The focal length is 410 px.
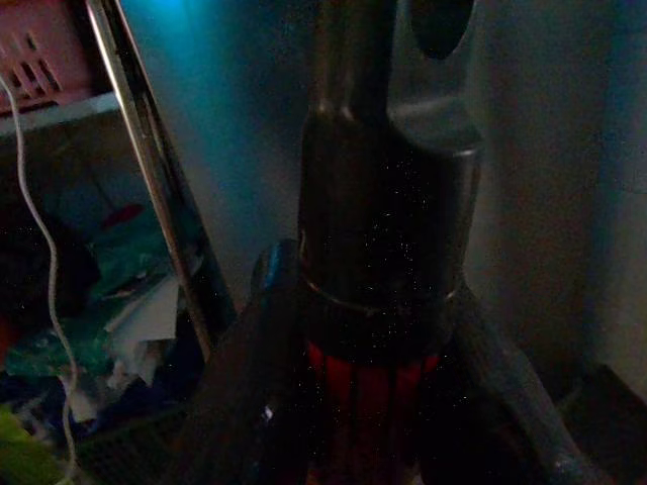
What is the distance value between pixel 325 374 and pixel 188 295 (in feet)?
2.451

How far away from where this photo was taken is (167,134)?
0.423 m

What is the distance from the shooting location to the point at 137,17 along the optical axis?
0.379 m

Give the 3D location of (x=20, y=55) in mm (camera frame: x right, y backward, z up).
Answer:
(-403, -551, 247)

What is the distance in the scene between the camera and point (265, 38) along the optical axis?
1.351 ft

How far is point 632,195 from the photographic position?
669 mm

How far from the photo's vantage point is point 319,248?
0.056m

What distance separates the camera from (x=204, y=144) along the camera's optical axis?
1.442 ft

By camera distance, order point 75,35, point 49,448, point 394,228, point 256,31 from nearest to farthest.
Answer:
point 394,228, point 256,31, point 75,35, point 49,448

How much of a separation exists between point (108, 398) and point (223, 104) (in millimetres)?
651

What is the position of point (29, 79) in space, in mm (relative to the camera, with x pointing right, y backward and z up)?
(-403, -567, 221)

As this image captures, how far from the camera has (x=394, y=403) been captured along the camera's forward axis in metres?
0.061

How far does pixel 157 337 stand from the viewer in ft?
2.217

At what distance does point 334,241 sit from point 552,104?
60.2cm

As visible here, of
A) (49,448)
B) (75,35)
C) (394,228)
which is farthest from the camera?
(49,448)

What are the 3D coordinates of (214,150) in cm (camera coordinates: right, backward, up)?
(-11.9, -44.4, 9.8)

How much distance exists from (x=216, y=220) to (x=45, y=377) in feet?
1.896

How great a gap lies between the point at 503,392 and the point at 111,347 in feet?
2.334

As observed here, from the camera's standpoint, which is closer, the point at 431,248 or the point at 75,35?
the point at 431,248

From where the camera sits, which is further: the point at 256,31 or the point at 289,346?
the point at 256,31

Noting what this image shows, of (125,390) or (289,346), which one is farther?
(125,390)

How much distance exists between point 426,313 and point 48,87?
694mm

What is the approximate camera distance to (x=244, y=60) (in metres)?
0.415
